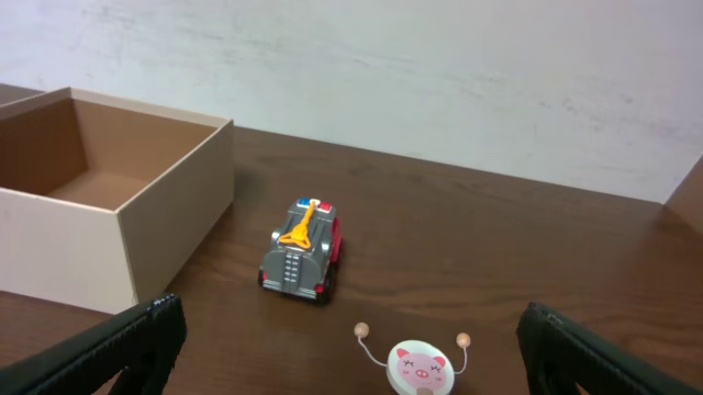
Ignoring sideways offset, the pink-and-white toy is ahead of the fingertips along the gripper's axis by 0.112 meters.
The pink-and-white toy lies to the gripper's right.
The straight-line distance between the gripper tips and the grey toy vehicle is 0.179 meters.
